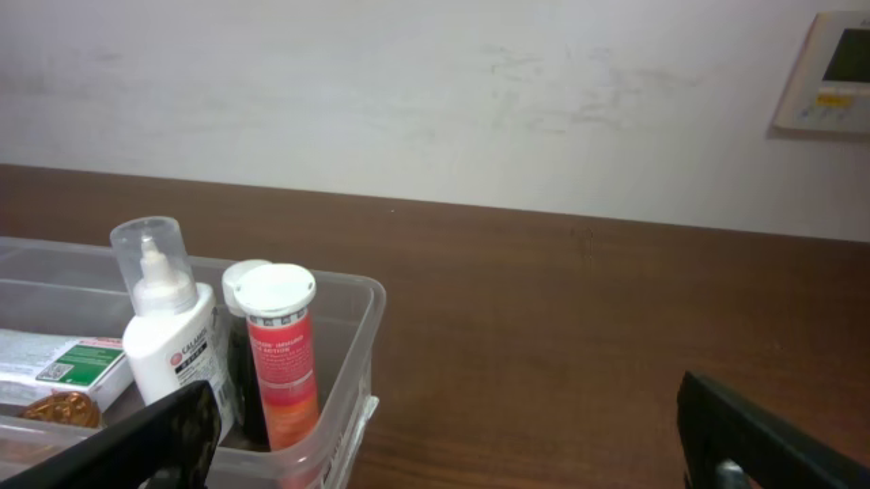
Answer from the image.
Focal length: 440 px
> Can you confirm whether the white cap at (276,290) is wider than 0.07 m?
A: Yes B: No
B
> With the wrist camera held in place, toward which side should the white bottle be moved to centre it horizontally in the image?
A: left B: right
B
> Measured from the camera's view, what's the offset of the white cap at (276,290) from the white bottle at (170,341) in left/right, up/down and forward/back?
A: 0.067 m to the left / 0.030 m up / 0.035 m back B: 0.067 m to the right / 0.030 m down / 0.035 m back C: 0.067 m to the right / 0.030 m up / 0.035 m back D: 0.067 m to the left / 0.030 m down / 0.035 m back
C
